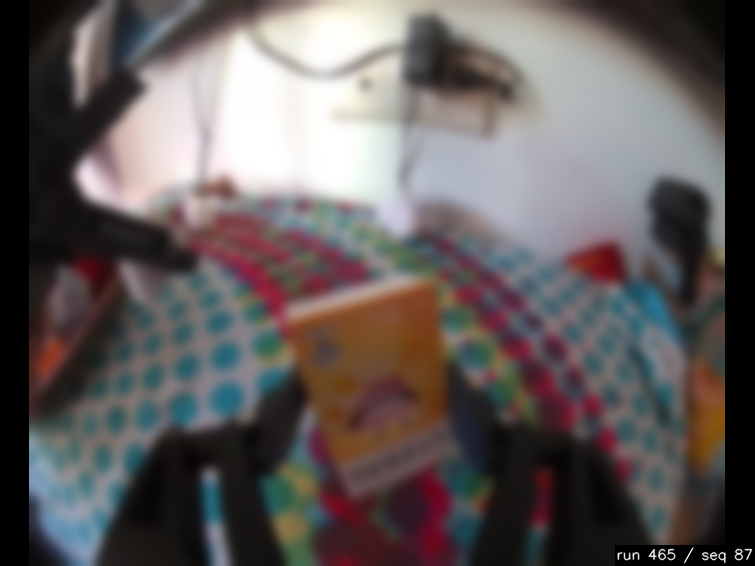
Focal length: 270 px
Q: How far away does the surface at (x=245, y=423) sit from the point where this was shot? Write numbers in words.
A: seven centimetres
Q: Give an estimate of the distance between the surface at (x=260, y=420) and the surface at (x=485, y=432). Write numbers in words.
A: seven centimetres
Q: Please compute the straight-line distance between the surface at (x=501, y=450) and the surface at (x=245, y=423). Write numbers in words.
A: eight centimetres
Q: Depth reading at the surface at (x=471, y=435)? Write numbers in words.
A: eight centimetres
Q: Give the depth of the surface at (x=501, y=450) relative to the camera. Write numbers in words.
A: six centimetres
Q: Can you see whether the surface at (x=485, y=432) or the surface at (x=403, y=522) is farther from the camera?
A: the surface at (x=403, y=522)
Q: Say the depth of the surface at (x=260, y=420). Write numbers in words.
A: seven centimetres
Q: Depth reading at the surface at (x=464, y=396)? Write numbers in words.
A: nine centimetres
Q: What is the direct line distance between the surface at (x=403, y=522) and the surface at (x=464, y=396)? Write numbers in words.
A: nine centimetres
